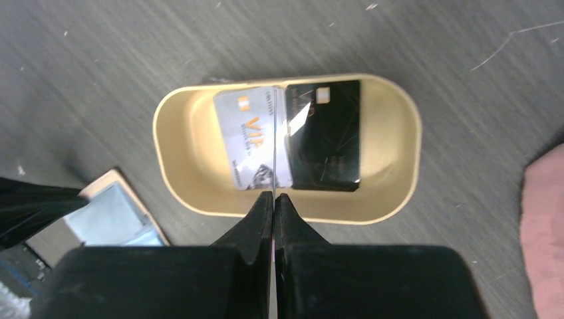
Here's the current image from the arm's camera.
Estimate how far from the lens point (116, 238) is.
That's 0.333m.
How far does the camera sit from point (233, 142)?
The camera is 0.248m from point (233, 142).
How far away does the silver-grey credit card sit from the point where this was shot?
About 0.243m.
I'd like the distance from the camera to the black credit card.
The depth is 0.226m.
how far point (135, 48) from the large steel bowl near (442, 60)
I'd need a view that shows the large steel bowl, and this one doesn't.
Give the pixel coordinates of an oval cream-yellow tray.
(402, 153)
